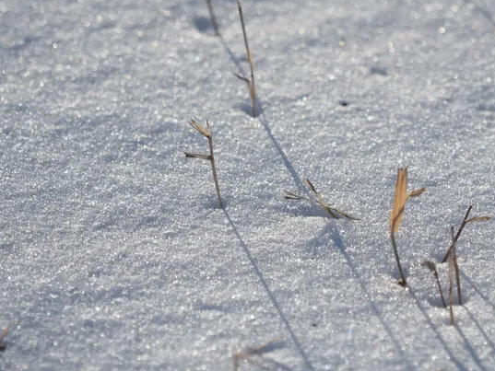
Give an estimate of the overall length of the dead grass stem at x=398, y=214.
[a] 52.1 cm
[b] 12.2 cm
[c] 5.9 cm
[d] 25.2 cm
[c] 5.9 cm
